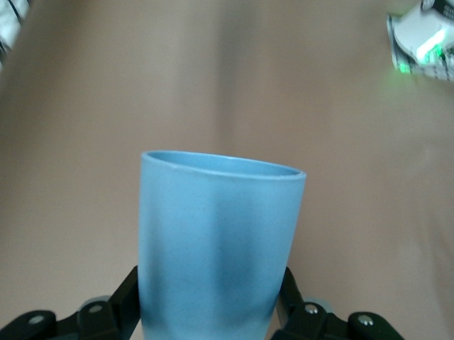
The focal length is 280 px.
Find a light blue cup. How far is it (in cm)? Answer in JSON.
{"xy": [218, 215], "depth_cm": 9.7}
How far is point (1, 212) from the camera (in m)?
0.470
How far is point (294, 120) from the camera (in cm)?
63.2
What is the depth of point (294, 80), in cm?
67.3
